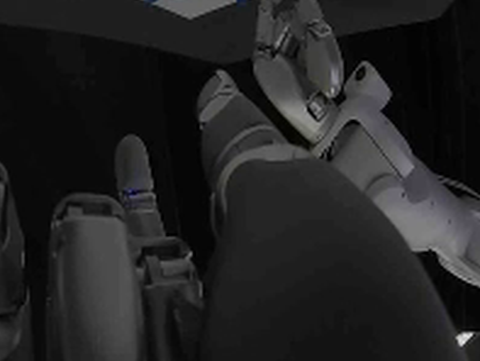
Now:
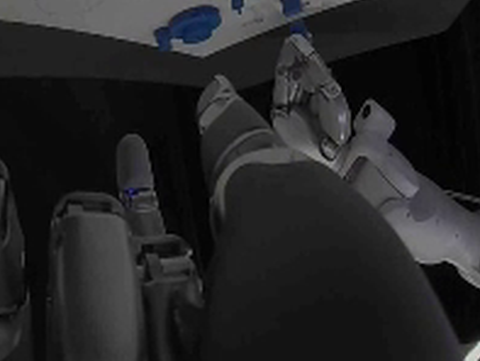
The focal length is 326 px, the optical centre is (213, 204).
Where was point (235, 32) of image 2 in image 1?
out of view
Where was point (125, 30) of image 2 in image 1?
out of view
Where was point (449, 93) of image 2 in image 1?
[437, 86]
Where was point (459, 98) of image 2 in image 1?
[447, 92]
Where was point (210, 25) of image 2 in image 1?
out of view
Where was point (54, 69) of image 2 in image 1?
[34, 16]
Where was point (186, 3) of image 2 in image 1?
out of view
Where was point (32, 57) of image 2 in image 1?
out of view
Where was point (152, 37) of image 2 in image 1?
out of view
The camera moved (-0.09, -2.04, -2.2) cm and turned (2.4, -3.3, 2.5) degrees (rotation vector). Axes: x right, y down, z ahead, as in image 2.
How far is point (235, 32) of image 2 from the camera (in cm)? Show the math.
Match in image 1: out of view, so can't triangulate
Estimated depth: about 44.3 cm
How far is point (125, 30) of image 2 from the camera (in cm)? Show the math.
Match in image 1: out of view, so can't triangulate
Estimated depth: about 34.0 cm
